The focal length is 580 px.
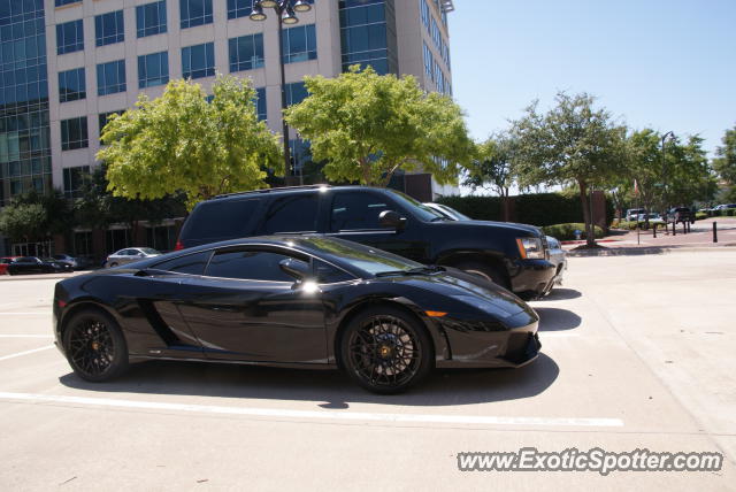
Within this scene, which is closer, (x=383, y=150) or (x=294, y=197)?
(x=294, y=197)

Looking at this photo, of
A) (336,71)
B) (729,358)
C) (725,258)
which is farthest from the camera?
(336,71)

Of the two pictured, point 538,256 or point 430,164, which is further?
point 430,164

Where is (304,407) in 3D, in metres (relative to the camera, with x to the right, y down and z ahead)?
(-0.48, 1.22, 4.38)

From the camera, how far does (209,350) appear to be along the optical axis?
498 centimetres

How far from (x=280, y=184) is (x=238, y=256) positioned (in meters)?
34.2

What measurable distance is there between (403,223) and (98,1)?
4683cm

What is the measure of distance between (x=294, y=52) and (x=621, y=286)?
104ft

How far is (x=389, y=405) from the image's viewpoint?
14.1ft

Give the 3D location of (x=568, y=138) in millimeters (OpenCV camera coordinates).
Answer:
(8926, -4783, 25812)

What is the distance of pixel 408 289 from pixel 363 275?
431mm

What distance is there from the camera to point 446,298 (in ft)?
14.6

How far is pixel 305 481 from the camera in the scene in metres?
3.10

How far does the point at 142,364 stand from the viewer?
603cm

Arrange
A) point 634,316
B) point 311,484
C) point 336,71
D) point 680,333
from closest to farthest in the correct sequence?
point 311,484, point 680,333, point 634,316, point 336,71

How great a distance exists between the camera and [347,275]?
4.75m

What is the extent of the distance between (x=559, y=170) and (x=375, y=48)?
17735 mm

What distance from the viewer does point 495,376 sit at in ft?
16.1

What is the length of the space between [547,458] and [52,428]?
3.43m

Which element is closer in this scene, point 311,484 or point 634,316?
point 311,484

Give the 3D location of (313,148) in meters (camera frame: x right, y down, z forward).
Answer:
(-2.41, -4.29, 25.64)

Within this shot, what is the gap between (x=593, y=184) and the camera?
2675 centimetres

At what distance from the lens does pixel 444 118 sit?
27.2 m
